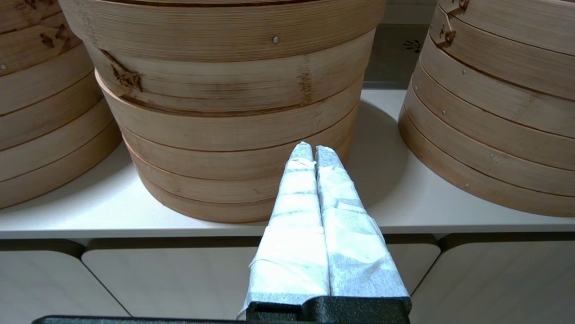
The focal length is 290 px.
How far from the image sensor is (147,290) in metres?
0.334

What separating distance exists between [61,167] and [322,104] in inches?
10.29

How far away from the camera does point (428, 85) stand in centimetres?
29.6

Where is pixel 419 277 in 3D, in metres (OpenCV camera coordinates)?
(0.146, 0.124, 0.323)

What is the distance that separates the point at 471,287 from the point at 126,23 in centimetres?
42.1

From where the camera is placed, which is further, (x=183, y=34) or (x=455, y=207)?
(x=455, y=207)

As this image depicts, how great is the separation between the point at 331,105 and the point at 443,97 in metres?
0.131

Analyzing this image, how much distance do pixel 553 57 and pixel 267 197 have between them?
0.773 ft

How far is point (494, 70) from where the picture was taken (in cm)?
23.2

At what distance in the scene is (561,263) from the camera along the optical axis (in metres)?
0.309

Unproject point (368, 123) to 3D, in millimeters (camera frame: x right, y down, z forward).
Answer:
(102, -53, 370)

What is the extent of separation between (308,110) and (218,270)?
0.196m

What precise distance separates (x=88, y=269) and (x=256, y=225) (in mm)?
186

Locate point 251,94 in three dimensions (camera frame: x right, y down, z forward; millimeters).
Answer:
(-24, -46, 189)

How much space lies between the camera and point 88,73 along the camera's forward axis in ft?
0.910

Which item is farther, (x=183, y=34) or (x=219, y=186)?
(x=219, y=186)

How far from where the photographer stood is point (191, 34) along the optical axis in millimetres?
162

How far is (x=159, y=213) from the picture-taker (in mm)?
272

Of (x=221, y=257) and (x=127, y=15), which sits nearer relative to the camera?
(x=127, y=15)

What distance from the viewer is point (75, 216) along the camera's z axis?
27.0 centimetres

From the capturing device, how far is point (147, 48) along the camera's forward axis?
16.8cm
